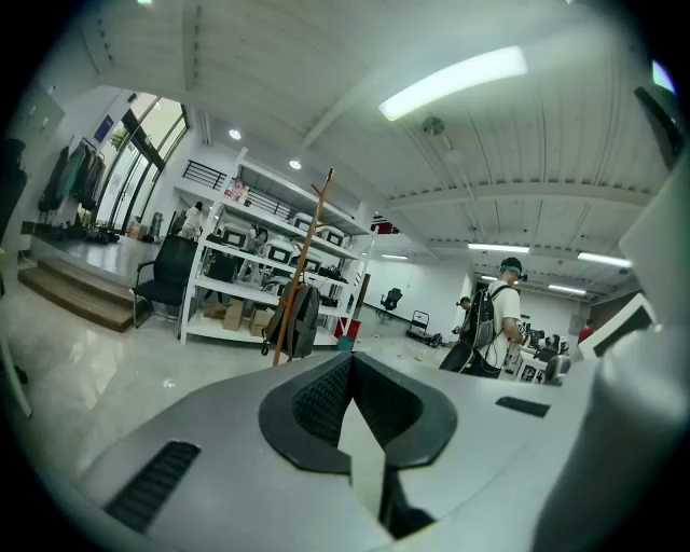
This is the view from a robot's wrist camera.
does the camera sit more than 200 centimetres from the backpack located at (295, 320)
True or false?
False
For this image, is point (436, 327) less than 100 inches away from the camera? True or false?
False
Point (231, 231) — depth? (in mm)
1434 millimetres from the camera.
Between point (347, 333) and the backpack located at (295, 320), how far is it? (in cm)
About 162.9 centimetres, straight-line.
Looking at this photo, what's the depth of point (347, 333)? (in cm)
That's 233.2 centimetres.
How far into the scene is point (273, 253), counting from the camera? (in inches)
63.8 inches.
